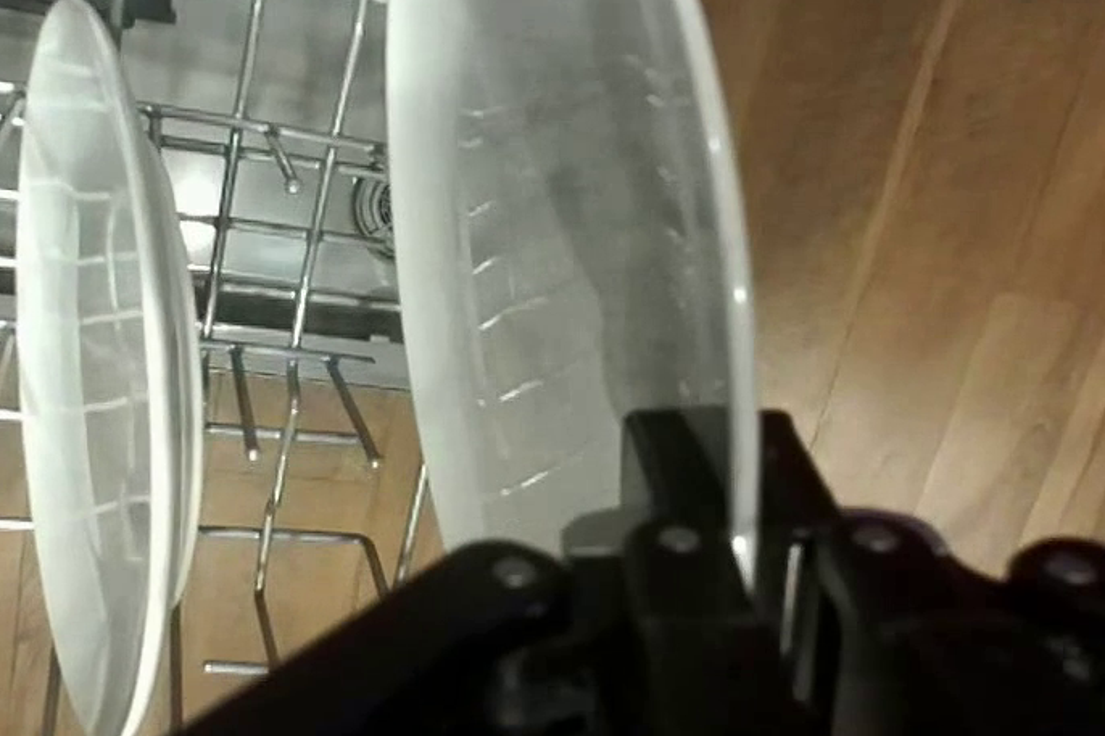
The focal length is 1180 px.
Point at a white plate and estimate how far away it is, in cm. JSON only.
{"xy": [105, 298], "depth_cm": 32.4}
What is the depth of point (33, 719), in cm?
113.9
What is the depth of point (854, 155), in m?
1.117
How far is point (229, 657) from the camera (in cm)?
117.9
